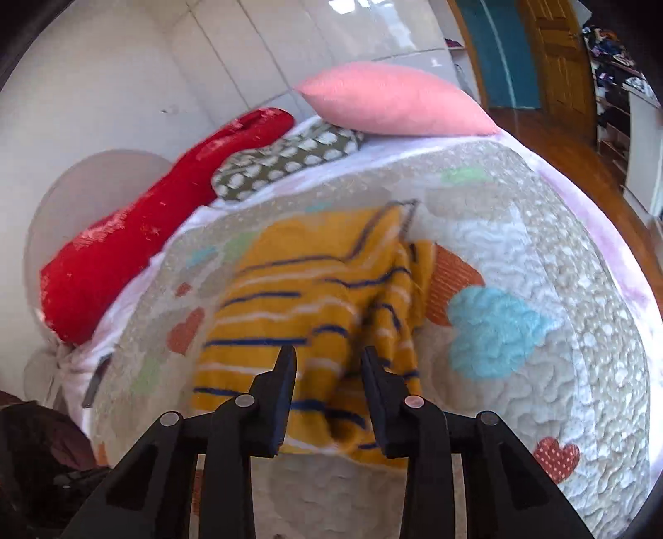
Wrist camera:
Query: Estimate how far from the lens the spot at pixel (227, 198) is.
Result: 624 mm
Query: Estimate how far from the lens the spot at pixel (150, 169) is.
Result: 1392 mm
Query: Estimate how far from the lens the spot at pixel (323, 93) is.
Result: 334 mm
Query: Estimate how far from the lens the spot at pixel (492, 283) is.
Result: 200 mm
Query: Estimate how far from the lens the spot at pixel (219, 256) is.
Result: 471 mm
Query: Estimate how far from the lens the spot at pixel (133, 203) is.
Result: 626 mm
